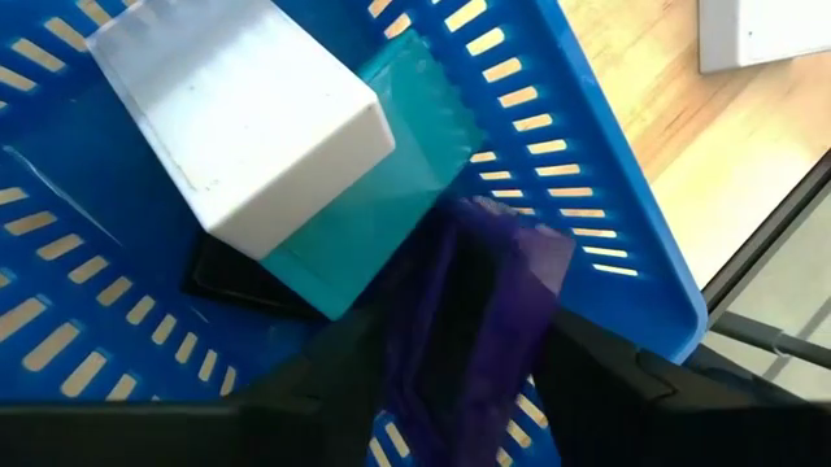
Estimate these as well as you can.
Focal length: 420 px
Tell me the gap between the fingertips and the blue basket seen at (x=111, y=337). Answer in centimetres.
7.9 centimetres from the fingertips.
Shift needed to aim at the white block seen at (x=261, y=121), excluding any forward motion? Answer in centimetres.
You'd go 3.7 centimetres left and 5.0 centimetres up.
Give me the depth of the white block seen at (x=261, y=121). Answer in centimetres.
Its depth is about 7.2 centimetres.
